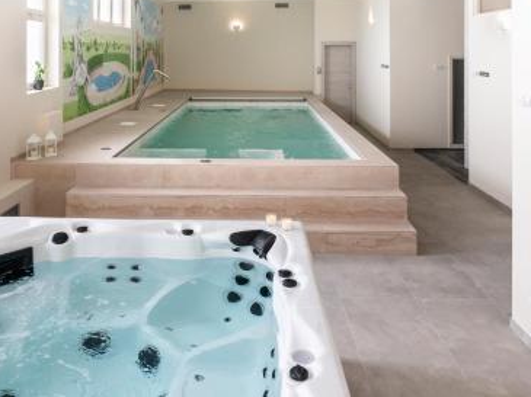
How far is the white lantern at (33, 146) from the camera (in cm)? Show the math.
Endpoints: (34, 133), (33, 160)
Real span ≈ 23.5 cm
Apparent span = √((34 - 33)² + (160 - 133)²) = 27 px
Focal length ≈ 600 px
Distance = focal length × real span / apparent span = 600 × 23.5 / 27 = 522.2 cm
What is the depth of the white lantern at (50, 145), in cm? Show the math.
Endpoints: (50, 130), (50, 157)
Real span ≈ 24.6 cm
Apparent span = 157 - 130 = 27 px
Distance = focal length × real span / apparent span = 600 × 24.6 / 27 = 546.7 cm
